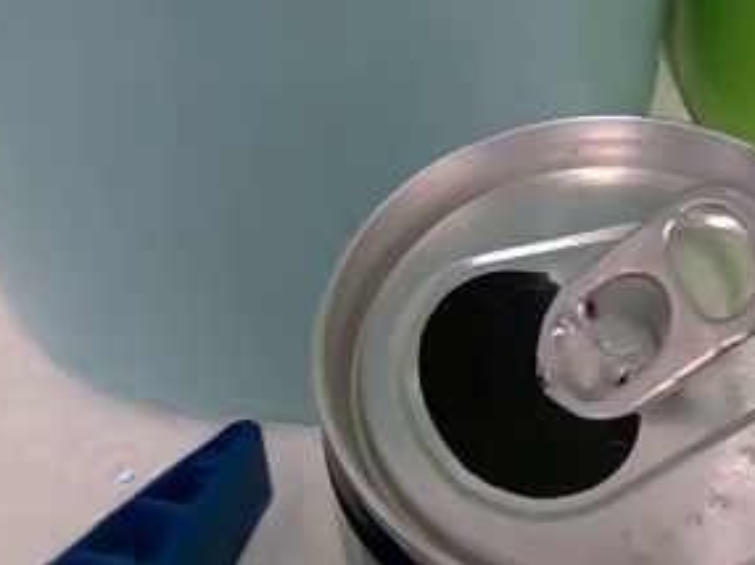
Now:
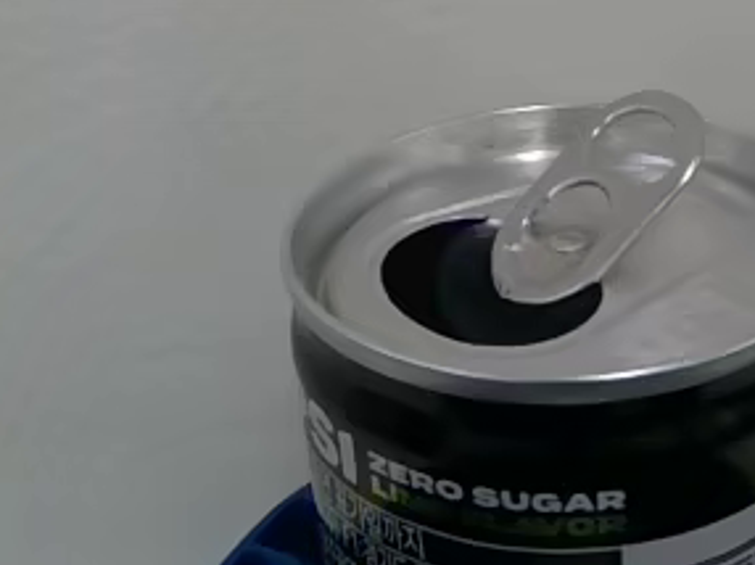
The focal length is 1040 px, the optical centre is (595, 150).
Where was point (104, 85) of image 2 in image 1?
out of view
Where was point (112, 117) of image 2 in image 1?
out of view
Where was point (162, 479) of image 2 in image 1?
out of view
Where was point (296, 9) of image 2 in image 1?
out of view
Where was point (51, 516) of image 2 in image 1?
out of view
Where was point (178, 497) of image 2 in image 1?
out of view
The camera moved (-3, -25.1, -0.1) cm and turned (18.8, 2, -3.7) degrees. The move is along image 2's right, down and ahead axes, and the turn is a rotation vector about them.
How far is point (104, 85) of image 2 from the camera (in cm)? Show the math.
Same point in image 1: out of view, so can't triangulate
Estimated depth ≈ 15.9 cm
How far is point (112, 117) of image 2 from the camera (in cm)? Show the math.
Same point in image 1: out of view, so can't triangulate
Estimated depth ≈ 16.1 cm
